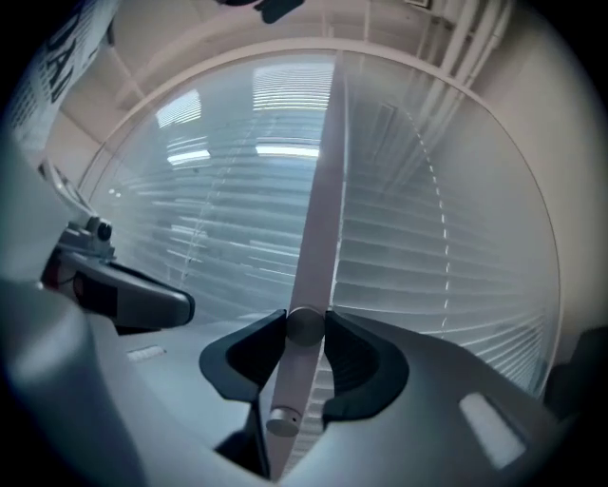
Is distance camera to the pale grey tilt wand located at x=321, y=220 smaller than 4.6cm?
no
Could you estimate how far the point at x=238, y=269 is from the camera? Measure in cm.
Depth: 14.9cm.
Along the viewing direction, how far away is the point at x=205, y=167? Measure in cm.
That's 20.2cm.
How far does the point at x=419, y=264 lie from the point of view of this shot? Measure in cm.
Depth: 13.6cm.
